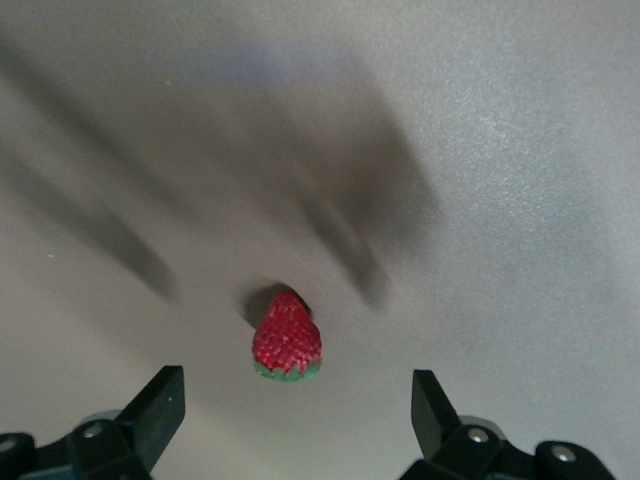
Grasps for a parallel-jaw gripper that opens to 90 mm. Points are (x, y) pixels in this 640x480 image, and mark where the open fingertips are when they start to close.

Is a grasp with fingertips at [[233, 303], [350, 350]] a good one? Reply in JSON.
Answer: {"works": true}

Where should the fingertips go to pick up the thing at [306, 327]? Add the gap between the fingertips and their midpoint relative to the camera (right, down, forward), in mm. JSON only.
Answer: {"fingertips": [[251, 290], [331, 364]], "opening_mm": 58, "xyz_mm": [-13, 39, 176]}

